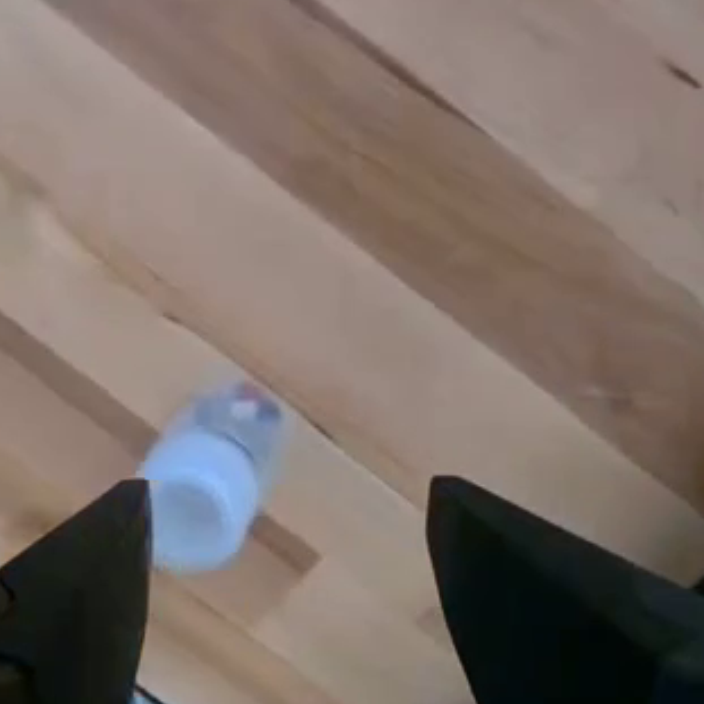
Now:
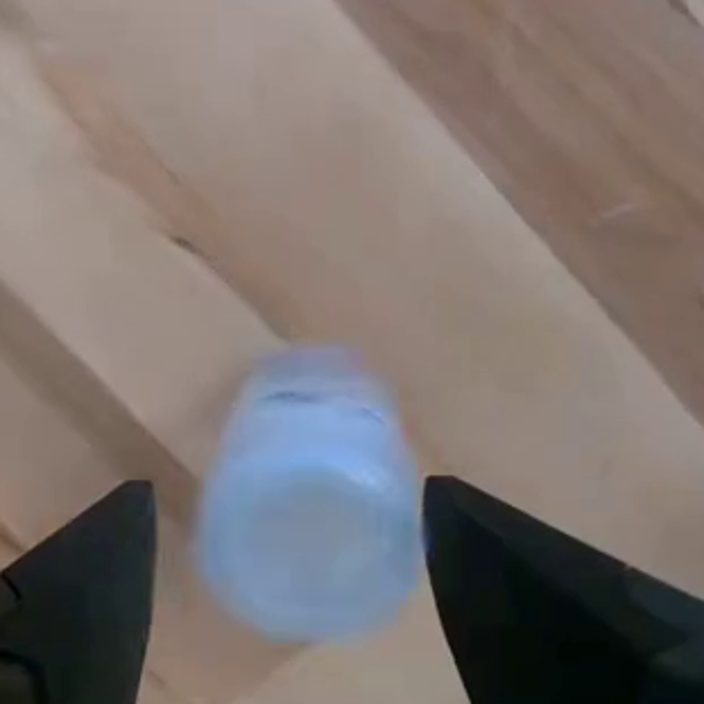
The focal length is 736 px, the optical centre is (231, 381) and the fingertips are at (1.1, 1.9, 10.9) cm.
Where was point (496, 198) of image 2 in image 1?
[368, 259]
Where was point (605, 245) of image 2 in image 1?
[450, 279]
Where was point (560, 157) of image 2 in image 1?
[406, 227]
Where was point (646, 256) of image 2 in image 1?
[479, 283]
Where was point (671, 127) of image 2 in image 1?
[476, 197]
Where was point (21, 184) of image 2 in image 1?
[64, 296]
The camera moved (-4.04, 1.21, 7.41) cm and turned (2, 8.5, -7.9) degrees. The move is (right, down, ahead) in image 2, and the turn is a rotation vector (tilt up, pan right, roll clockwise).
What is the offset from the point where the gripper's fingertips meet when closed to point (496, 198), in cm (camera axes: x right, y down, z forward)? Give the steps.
Same point in image 1: (368, 259)
Lens distortion: small
Corrected for the turn = (368, 259) rotated by (-2, -8.5, 7.9) degrees = (271, 299)
Disparity in x = 271 - 496 = -225 px
Pixels from centre = 271 - 231 = 40 px
Depth = (focal length * move right - pixels from centre * move ahead) / disparity = (736 * (-4.04) - 40 * 7.41) / (-225) = (-2973.44 - 296.4) / (-225) = -3269.84 / (-225) = 14.5 cm
Right of the camera = (x - centre x) * depth / focal length = (496 - 231) * 14.5 / 736 = 5.2 cm
Down from the camera = (y - centre y) * depth / focal length = (198 - 381) * 14.5 / 736 = -3.6 cm
From the fingertips = (right, down, depth) - fingertips = (5.2, -3.6, 14.5) - (1.1, 1.9, 10.9) = (4.1, -5.5, 3.6) cm
Between the fingers? no
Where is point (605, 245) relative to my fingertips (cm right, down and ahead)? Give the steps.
Same point in image 1: (450, 279)
Lens distortion: small
Corrected for the turn = (450, 279) rotated by (-2, -8.5, 7.9) degrees = (345, 330)
Disparity in x = 345 - 605 = -260 px
Pixels from centre = 345 - 231 = 114 px
Depth = (focal length * move right - pixels from centre * move ahead) / disparity = (736 * (-4.04) - 114 * 7.41) / (-260) = (-2973.44 - 844.74) / (-260) = -3818.18 / (-260) = 14.7 cm
Right of the camera = (x - centre x) * depth / focal length = (605 - 231) * 14.7 / 736 = 7.5 cm
Down from the camera = (y - centre y) * depth / focal length = (245 - 381) * 14.7 / 736 = -2.7 cm
From the fingertips = (right, down, depth) - fingertips = (7.5, -2.7, 14.7) - (1.1, 1.9, 10.9) = (6.4, -4.6, 3.8) cm
Between the fingers? no
